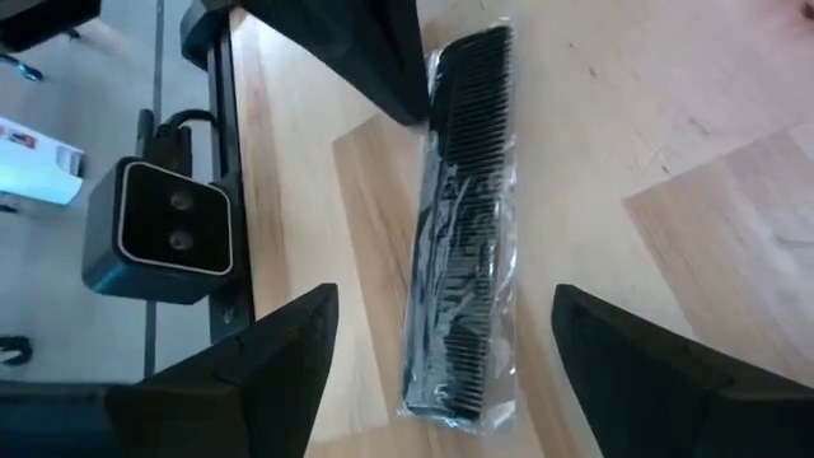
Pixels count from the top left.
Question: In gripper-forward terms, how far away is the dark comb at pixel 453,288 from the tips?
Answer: 0.017 meters

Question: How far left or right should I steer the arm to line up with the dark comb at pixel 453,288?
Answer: 0.003 meters to the right

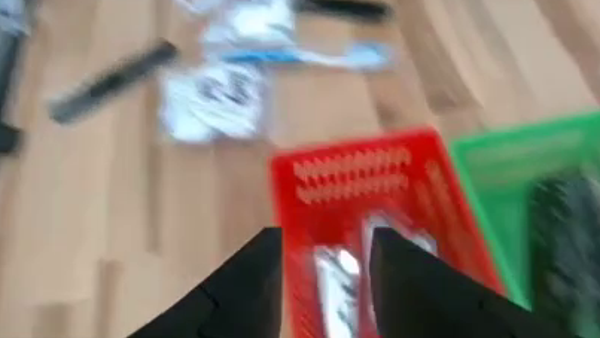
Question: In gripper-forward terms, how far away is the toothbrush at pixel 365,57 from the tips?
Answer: 0.338 meters

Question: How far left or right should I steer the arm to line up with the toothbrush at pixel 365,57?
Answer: 0.064 meters to the right

